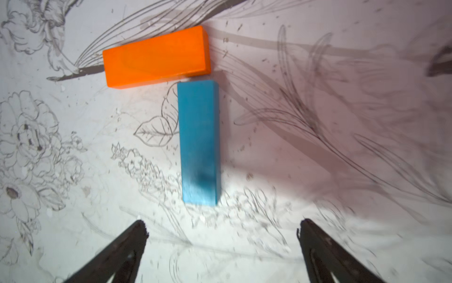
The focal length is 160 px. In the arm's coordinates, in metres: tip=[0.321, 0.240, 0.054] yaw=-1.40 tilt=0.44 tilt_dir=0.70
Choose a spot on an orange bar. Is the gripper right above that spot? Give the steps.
Orange bar: at (168, 57)
Where the gripper would land: (234, 199)
Gap right in the picture ≈ -0.049 m
Gap up in the picture ≈ 0.105 m
Picture right, in the arm's axes = (cos(yaw), sin(yaw)) = (cos(-1.40), sin(-1.40)) = (0.170, -0.985)
Picture up, in the arm's axes = (-sin(yaw), cos(yaw)) = (0.985, 0.170)
Move = gap right × picture right + gap up × picture up = -0.049 × (0.170, -0.985) + 0.105 × (0.985, 0.170) = (0.095, 0.066) m
Target = tip + move = (0.321, 0.240) + (0.095, 0.066) = (0.416, 0.306) m
Distance to move = √(0.095² + 0.066²) = 0.116 m
Lined up (within 0.02 m)? 0.116 ≥ 0.02, so no
